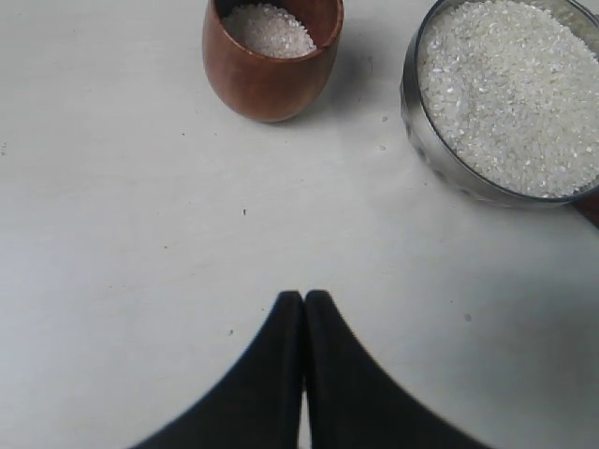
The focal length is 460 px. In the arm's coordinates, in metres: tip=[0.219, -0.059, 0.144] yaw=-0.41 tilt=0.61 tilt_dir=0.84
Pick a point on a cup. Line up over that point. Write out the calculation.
Cup: at (270, 65)
Spot straight below the gripper: (242, 314)
Error right in the picture ≈ 0.003 m
Error up in the picture ≈ 0.119 m
Picture right, in the arm's axes = (cos(yaw), sin(yaw)) = (cos(-0.41), sin(-0.41)) = (0.917, -0.399)
Picture up, in the arm's axes = (-sin(yaw), cos(yaw)) = (0.399, 0.917)
Move = error right · picture right + error up · picture up = 0.003 · (0.917, -0.399) + 0.119 · (0.399, 0.917) = (0.050, 0.108) m
Target = tip + move = (0.219, -0.059) + (0.050, 0.108) = (0.269, 0.049) m
Length of the move = √(0.050² + 0.108²) = 0.119 m
Lined up already (within 0.02 m)? 0.119 ≥ 0.02, so no
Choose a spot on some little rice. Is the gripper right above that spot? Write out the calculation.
Little rice: at (269, 27)
Spot straight below the gripper: (242, 314)
Error right in the picture ≈ 0.008 m
Error up in the picture ≈ 0.168 m
Picture right, in the arm's axes = (cos(yaw), sin(yaw)) = (cos(-0.41), sin(-0.41)) = (0.917, -0.399)
Picture up, in the arm's axes = (-sin(yaw), cos(yaw)) = (0.399, 0.917)
Move = error right · picture right + error up · picture up = 0.008 · (0.917, -0.399) + 0.168 · (0.399, 0.917) = (0.074, 0.151) m
Target = tip + move = (0.219, -0.059) + (0.074, 0.151) = (0.293, 0.092) m
Length of the move = √(0.074² + 0.151²) = 0.168 m
Lined up (within 0.02 m)? 0.168 ≥ 0.02, so no
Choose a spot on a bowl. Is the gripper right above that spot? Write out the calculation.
Bowl: at (421, 139)
Spot straight below the gripper: (242, 314)
Error right in the picture ≈ 0.093 m
Error up in the picture ≈ 0.097 m
Picture right, in the arm's axes = (cos(yaw), sin(yaw)) = (cos(-0.41), sin(-0.41)) = (0.917, -0.399)
Picture up, in the arm's axes = (-sin(yaw), cos(yaw)) = (0.399, 0.917)
Move = error right · picture right + error up · picture up = 0.093 · (0.917, -0.399) + 0.097 · (0.399, 0.917) = (0.124, 0.052) m
Target = tip + move = (0.219, -0.059) + (0.124, 0.052) = (0.343, -0.007) m
Length of the move = √(0.124² + 0.052²) = 0.134 m
Lined up (within 0.02 m)? 0.134 ≥ 0.02, so no
